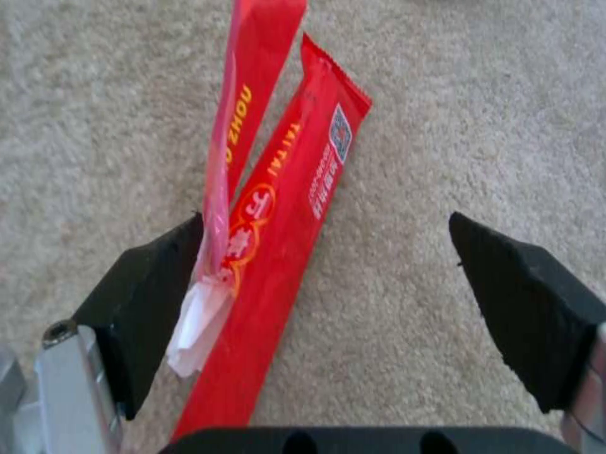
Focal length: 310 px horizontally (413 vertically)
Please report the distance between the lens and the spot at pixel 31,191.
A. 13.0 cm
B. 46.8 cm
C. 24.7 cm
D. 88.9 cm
A
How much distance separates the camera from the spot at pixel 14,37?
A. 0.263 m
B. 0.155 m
B
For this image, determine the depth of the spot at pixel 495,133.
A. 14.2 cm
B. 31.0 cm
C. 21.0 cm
C
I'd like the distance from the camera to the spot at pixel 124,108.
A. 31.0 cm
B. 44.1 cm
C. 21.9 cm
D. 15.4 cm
D
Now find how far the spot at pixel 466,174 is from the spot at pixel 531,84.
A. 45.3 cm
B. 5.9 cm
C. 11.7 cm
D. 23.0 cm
C
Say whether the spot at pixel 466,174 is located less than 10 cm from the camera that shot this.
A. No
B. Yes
A
